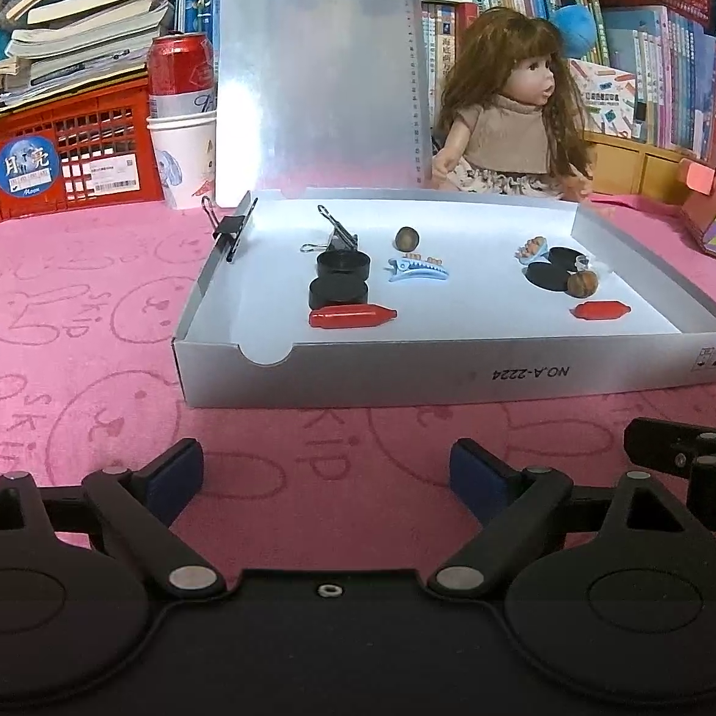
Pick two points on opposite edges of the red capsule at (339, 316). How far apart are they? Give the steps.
Actual size ≈ 4.7 cm
Opposite edges: (308, 318), (397, 314)
Size in the image = sqrt((397 - 308)^2 + (318 - 314)^2) = 89 px
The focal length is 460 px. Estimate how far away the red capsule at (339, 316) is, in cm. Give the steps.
Distance = focal length * actual size / size in the image = 460 * 4.7 / 89 = 24.3 cm
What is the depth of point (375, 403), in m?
0.190
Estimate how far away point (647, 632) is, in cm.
3.9
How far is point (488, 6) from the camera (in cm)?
45.6
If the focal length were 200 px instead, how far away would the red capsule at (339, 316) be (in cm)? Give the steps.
Distance = focal length * actual size / size in the image = 200 * 4.7 / 89 = 10.6 cm
